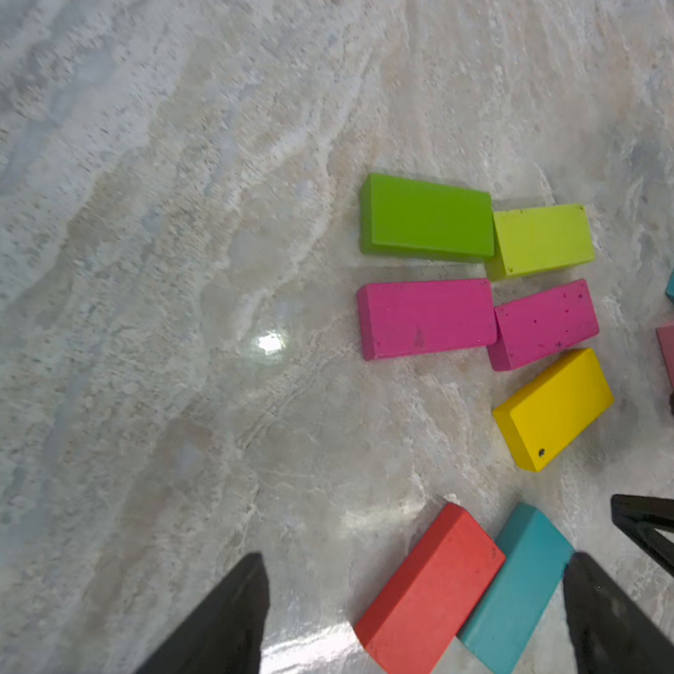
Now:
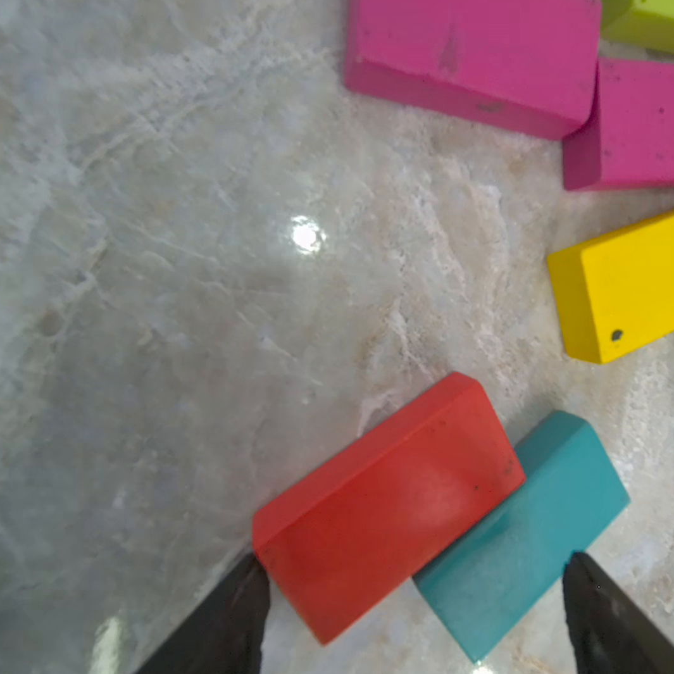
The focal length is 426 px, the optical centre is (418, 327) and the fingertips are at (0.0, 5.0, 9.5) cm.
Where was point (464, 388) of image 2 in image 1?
[458, 514]
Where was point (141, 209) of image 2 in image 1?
[273, 461]
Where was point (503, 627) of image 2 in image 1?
[516, 654]
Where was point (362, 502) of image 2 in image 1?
[415, 599]
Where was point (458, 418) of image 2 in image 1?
[458, 533]
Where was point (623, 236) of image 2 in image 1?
[531, 394]
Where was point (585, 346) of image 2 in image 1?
[525, 462]
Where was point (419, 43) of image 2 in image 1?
[403, 339]
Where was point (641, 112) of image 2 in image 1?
[524, 326]
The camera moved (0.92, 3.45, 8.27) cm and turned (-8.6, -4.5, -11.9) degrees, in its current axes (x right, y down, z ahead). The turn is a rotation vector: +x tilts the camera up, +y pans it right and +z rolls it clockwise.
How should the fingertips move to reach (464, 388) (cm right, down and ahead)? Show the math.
Same point in image 1: (458, 514)
Lens distortion: small, but non-square pixels can throw off triangulation
Estimated depth ~ 10.3 cm
Right of the camera = (x - centre x) * depth / focal length = (464 - 418) * 10.3 / 426 = 1.1 cm
Down from the camera = (y - centre y) * depth / focal length = (388 - 327) * 10.3 / 426 = 1.5 cm
Offset = (right, down, depth) - fingertips = (1.1, 1.5, 10.3) - (0.0, 5.0, 9.5) = (1.1, -3.5, 0.8) cm
Between the fingers? no
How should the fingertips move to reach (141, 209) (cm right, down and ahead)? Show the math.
Same point in image 1: (273, 461)
Lens distortion: small
Corrected for the turn = (273, 461) rotated by (8.6, 4.5, 11.9) degrees = (296, 364)
Shift in x = 296 - 141 = 155 px
Pixels from centre = 296 - 418 = -122 px
Depth = (focal length * move right - pixels from centre * move ahead) / shift = (426 * 0.92 - (-122) * 8.27) / 155 = (391.92 - (-1008.94)) / 155 = 1400.86 / 155 = 9.0 cm
Right of the camera = (x - centre x) * depth / focal length = (141 - 418) * 9.0 / 426 = -5.9 cm
Down from the camera = (y - centre y) * depth / focal length = (209 - 327) * 9.0 / 426 = -2.5 cm
Offset = (right, down, depth) - fingertips = (-5.9, -2.5, 9.0) - (0.0, 5.0, 9.5) = (-5.9, -7.5, -0.5) cm
Between the fingers? no
